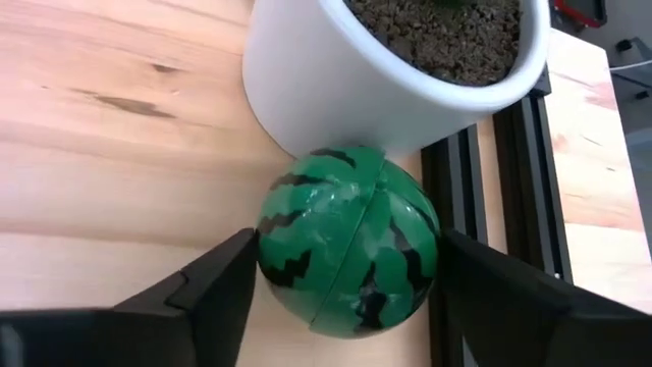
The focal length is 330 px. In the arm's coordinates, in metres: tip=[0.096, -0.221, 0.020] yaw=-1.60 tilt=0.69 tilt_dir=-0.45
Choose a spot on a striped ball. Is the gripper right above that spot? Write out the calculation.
Striped ball: at (346, 243)
Where the gripper would land: (355, 242)
Offset right in the picture ≈ -0.010 m
Offset up in the picture ≈ -0.001 m
Picture right, in the arm's axes = (cos(yaw), sin(yaw)) = (cos(-1.60), sin(-1.60)) = (-0.029, -1.000)
Picture up, in the arm's axes = (-sin(yaw), cos(yaw)) = (1.000, -0.029)
Move = offset right * picture right + offset up * picture up = -0.010 * (-0.029, -1.000) + (-0.001) * (1.000, -0.029) = (-0.001, 0.010) m
Target = tip + move = (0.096, -0.221) + (-0.001, 0.010) = (0.095, -0.211) m
Length of the move = sqrt((-0.001)^2 + 0.010^2) = 0.010 m
Lined up (within 0.02 m)? 0.010 < 0.02, so yes
